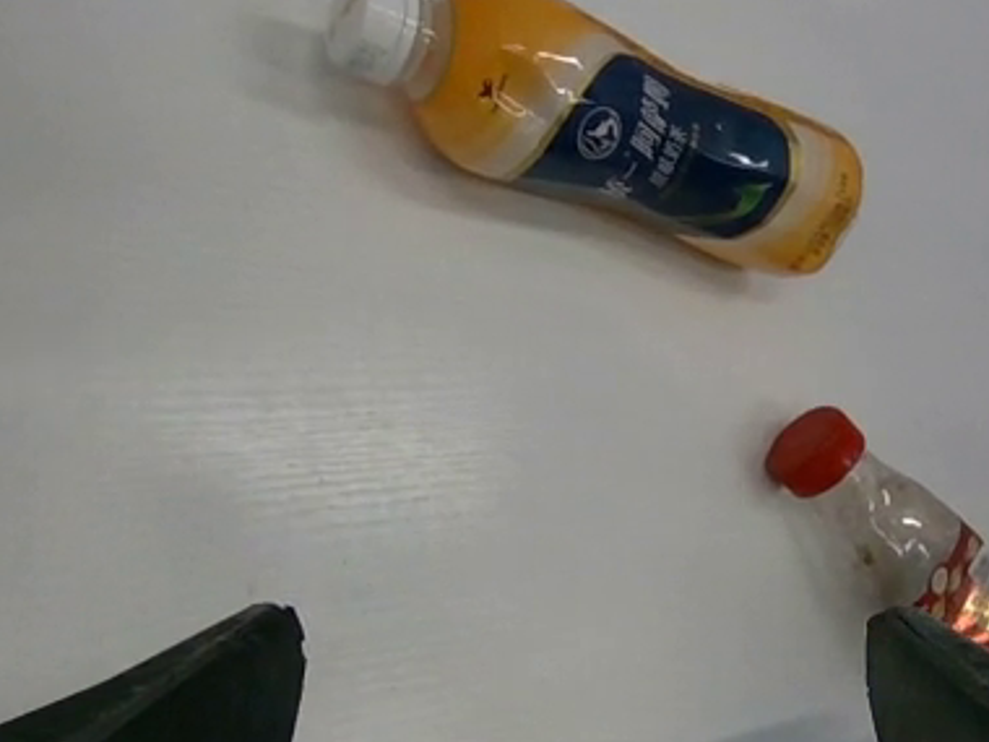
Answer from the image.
**Which way do you tap the red-capped bottle located at (925, 558), right or left in this view, to close the gap between it and the orange bottle located at (532, 95)?**
left

**Which side of the red-capped bottle located at (925, 558) would I tap, right or left as seen in the image, to move it closer to the orange bottle located at (532, 95)?**
right

